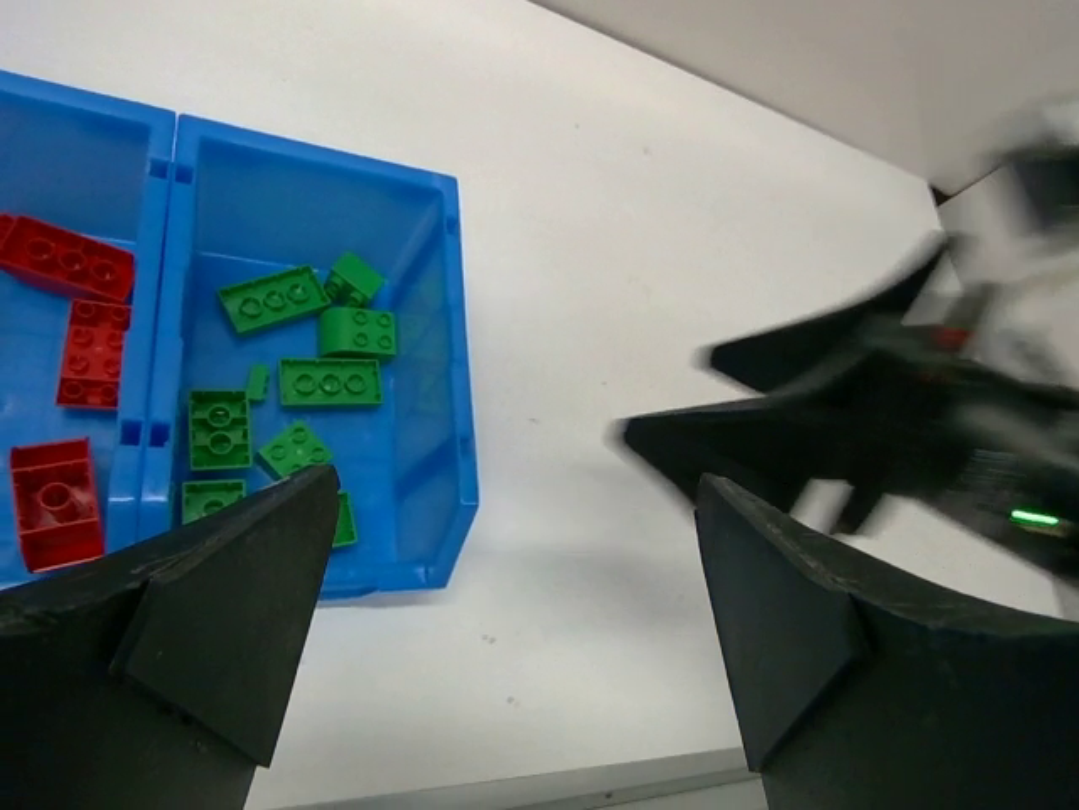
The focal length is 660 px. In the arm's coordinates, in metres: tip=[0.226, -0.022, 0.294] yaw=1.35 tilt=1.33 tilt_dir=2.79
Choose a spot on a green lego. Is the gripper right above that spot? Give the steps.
Green lego: at (220, 414)
Spot straight below the gripper: (302, 615)
Gap right in the picture ≈ -0.065 m
Gap up in the picture ≈ 0.106 m
Picture right, in the arm's axes = (cos(yaw), sin(yaw)) = (cos(1.35), sin(1.35)) = (0.219, 0.976)
Picture up, in the arm's axes = (-sin(yaw), cos(yaw)) = (-0.976, 0.219)
Move = gap right × picture right + gap up × picture up = -0.065 × (0.219, 0.976) + 0.106 × (-0.976, 0.219) = (-0.118, -0.040) m
Goal = tip + move = (0.226, -0.022) + (-0.118, -0.040) = (0.108, -0.062) m
Length of the move = √((-0.118)² + (-0.040)²) = 0.125 m
Lined up (within 0.02 m)? 0.125 ≥ 0.02, so no
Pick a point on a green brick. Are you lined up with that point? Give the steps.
Green brick: at (275, 299)
Spot straight below the gripper: (302, 615)
Gap right in the picture ≈ -0.048 m
Gap up in the picture ≈ 0.191 m
Picture right, in the arm's axes = (cos(yaw), sin(yaw)) = (cos(1.35), sin(1.35)) = (0.219, 0.976)
Picture up, in the arm's axes = (-sin(yaw), cos(yaw)) = (-0.976, 0.219)
Move = gap right × picture right + gap up × picture up = -0.048 × (0.219, 0.976) + 0.191 × (-0.976, 0.219) = (-0.197, -0.005) m
Goal = tip + move = (0.226, -0.022) + (-0.197, -0.005) = (0.029, -0.027) m
Length of the move = √((-0.197)² + (-0.005)²) = 0.197 m
Lined up (within 0.02 m)? 0.197 ≥ 0.02, so no
